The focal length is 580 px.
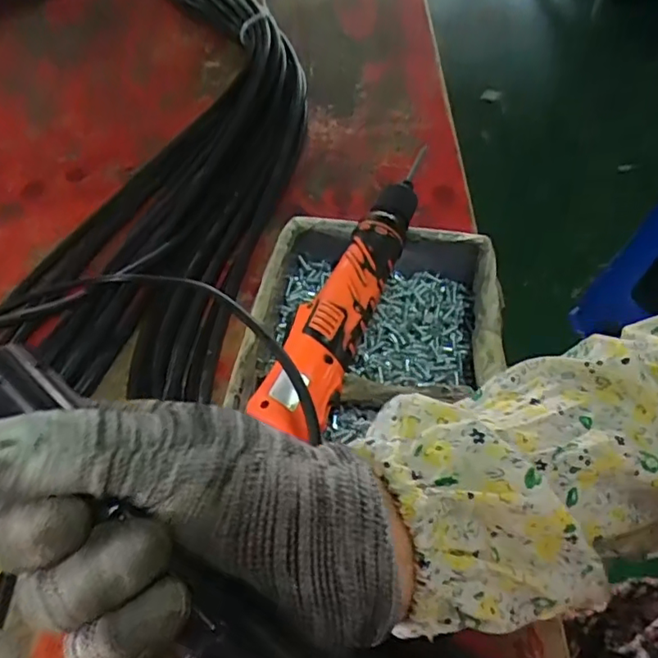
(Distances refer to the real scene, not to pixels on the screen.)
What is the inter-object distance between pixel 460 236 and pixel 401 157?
21.4 centimetres

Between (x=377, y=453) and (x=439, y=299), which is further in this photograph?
(x=439, y=299)

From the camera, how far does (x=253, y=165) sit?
1.954 feet

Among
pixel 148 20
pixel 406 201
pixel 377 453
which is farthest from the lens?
pixel 148 20

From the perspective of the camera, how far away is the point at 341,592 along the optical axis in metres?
0.169

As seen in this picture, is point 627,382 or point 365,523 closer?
point 365,523

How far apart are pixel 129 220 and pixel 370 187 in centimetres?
24.5

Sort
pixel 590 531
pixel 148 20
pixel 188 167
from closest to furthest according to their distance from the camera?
1. pixel 590 531
2. pixel 188 167
3. pixel 148 20

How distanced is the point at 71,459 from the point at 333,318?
0.256 metres

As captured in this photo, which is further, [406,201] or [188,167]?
[188,167]

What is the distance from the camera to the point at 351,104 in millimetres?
685

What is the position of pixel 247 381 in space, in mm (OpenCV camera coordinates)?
(-56, 36, 398)

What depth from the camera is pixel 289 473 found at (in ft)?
0.556

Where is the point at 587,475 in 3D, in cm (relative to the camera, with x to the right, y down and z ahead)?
(10.2, 5.8, 22.9)

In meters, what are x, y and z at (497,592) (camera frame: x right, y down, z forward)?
(0.058, 0.090, 0.199)

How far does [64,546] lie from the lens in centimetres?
14.9

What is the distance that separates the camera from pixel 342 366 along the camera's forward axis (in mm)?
384

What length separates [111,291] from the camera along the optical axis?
47.5cm

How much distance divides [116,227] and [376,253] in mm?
227

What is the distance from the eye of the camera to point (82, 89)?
28.46 inches

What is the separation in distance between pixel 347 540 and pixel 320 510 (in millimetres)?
12

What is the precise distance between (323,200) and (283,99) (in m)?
0.142

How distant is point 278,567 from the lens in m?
0.160
